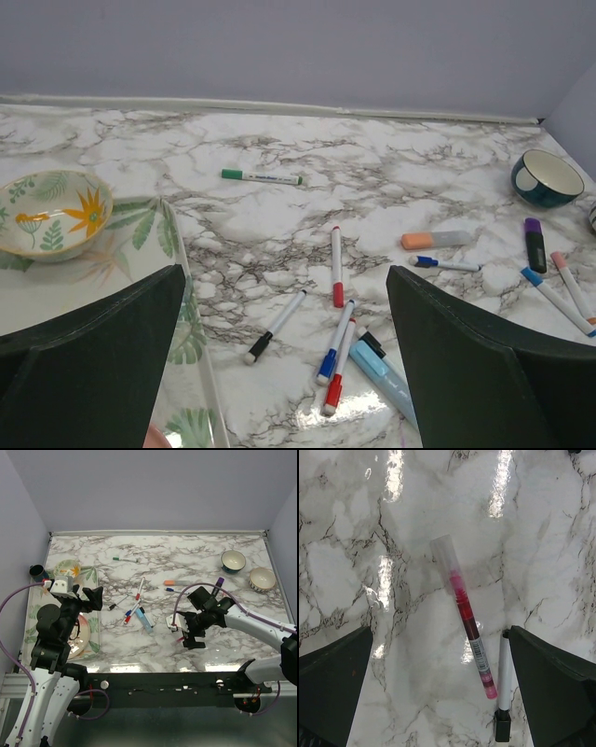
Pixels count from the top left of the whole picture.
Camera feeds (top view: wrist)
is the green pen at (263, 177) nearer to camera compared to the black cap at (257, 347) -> no
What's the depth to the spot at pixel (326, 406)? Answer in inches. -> 14.6 inches
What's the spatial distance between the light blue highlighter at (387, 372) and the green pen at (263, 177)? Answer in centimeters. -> 32.6 centimeters
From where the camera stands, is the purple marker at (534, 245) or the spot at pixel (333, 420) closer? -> the spot at pixel (333, 420)
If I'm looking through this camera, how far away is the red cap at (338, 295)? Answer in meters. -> 0.455 meters
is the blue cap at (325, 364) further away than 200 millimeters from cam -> yes
